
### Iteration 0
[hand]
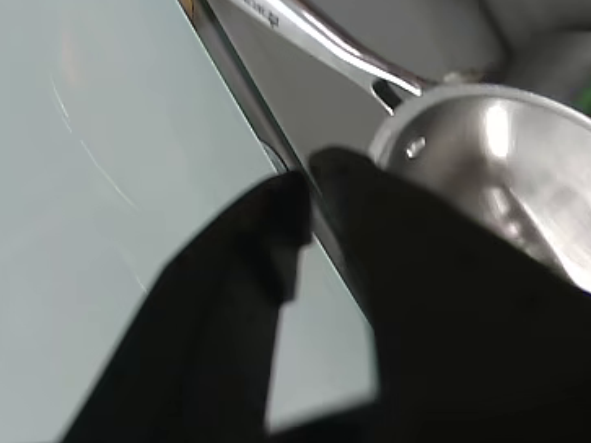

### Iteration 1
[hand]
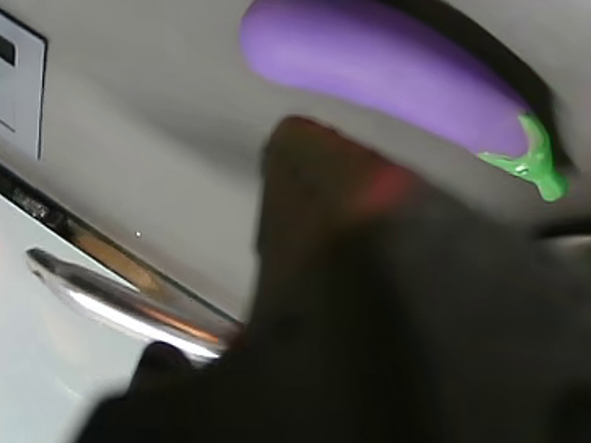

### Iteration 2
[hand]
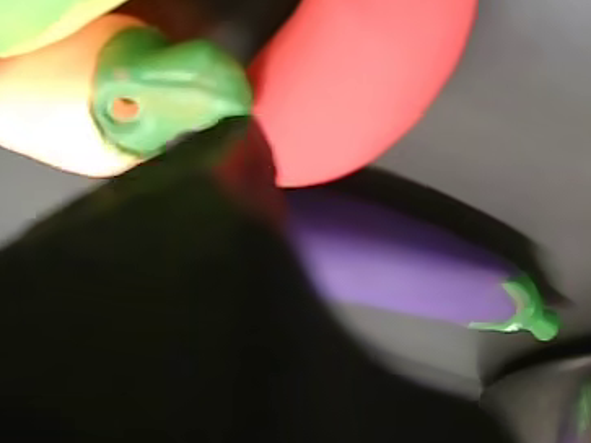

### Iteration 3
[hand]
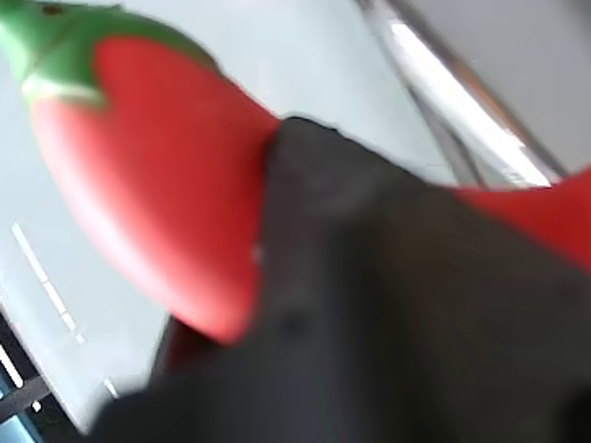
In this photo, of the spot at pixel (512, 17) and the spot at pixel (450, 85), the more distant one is the spot at pixel (512, 17).
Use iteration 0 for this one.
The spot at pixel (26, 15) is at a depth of 496 mm.
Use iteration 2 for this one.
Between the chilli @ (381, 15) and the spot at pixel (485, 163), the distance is 81 mm.
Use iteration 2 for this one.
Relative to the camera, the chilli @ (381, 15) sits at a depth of 142 mm.
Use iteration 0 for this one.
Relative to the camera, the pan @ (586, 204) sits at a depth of 376 mm.
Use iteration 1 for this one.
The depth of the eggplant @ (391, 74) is 239 mm.
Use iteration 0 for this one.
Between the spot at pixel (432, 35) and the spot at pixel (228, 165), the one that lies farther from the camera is the spot at pixel (228, 165).
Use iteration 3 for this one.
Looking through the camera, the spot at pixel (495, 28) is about 426 mm away.
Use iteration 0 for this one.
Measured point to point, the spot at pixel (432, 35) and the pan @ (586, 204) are 133 mm apart.
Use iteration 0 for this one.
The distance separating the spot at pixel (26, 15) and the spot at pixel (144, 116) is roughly 131 mm.
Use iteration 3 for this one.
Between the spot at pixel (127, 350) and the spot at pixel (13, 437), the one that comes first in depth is the spot at pixel (127, 350).
